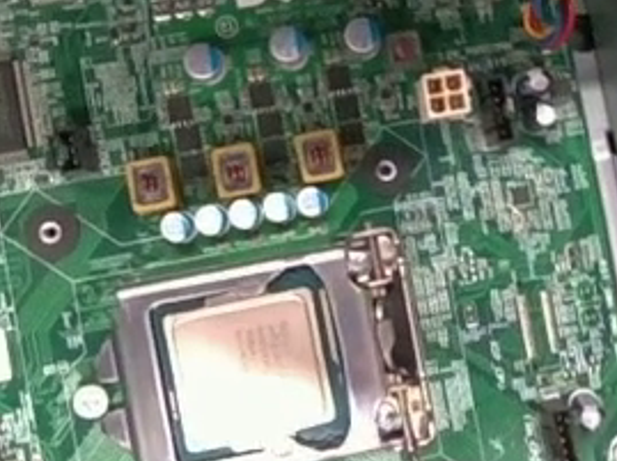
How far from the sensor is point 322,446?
208 mm

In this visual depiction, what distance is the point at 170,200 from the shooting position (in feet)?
0.670

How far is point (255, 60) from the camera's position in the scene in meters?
0.211

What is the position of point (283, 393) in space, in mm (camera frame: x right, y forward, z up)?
(-5, 206, -35)

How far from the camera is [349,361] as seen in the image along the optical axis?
20.7 cm

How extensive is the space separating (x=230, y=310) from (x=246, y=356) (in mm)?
11

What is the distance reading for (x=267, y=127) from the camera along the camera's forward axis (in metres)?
0.211

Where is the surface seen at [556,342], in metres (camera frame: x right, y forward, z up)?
(0.059, 0.212, -0.027)

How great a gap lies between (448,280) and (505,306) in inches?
0.59

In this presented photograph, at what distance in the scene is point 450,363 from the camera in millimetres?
212

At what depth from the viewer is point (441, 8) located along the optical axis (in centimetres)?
21.0

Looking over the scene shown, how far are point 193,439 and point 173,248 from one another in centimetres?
4.2

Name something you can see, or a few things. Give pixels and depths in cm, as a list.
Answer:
- cpu (248,368): 20.6 cm

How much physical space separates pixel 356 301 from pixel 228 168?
0.041 m

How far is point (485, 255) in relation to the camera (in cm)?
21.2
